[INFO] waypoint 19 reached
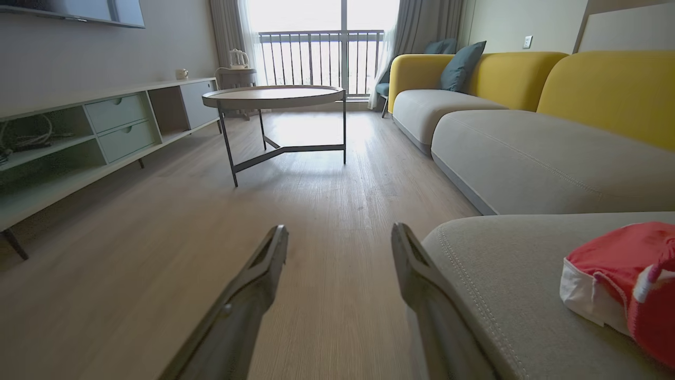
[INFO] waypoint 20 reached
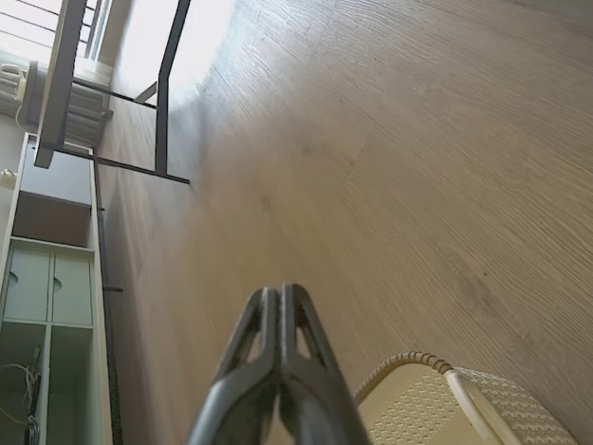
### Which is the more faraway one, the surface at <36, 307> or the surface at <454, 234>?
surface at <36, 307>

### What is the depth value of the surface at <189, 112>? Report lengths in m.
1.68

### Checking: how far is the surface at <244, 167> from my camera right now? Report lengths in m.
1.19

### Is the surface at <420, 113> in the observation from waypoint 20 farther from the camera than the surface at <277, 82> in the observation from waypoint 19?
Nope

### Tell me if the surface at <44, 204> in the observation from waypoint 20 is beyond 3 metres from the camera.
Nope

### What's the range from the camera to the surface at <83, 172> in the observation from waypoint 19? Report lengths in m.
1.22

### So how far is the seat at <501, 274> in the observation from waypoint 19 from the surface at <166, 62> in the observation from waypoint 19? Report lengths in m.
2.70

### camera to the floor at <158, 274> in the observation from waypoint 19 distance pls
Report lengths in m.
0.85

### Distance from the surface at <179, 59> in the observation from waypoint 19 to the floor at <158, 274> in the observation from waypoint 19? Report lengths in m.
2.20

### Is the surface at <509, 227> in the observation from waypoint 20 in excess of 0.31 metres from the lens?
Yep

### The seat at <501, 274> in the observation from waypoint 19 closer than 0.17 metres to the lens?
Nope

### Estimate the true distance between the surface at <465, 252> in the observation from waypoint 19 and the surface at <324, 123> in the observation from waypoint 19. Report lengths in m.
2.47

